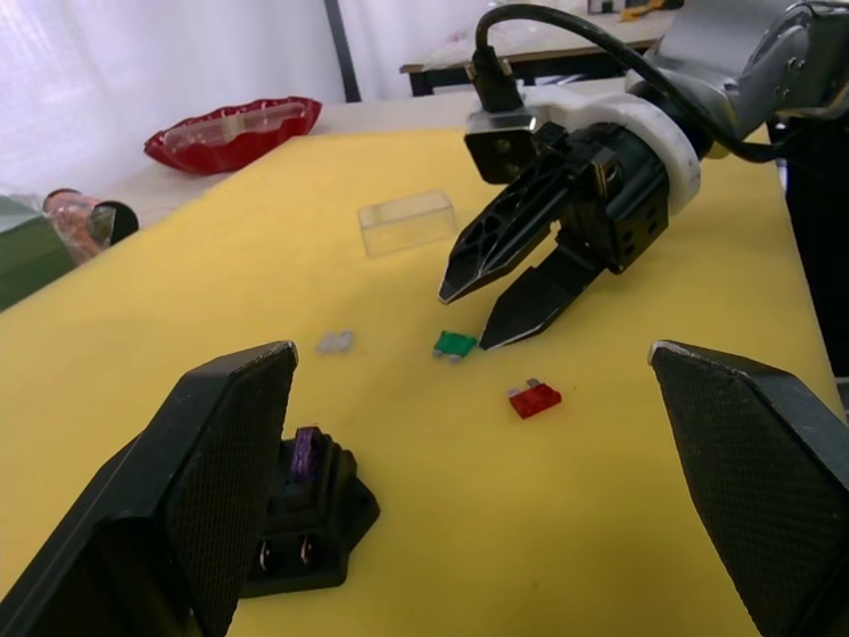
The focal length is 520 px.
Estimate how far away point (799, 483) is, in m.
0.062
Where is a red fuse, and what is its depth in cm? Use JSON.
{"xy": [532, 401], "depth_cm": 21.0}
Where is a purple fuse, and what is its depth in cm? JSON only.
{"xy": [305, 458], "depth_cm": 17.0}
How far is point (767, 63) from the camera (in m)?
0.219
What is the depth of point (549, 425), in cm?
20.0
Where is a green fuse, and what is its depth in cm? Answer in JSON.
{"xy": [453, 344], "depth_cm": 25.1}
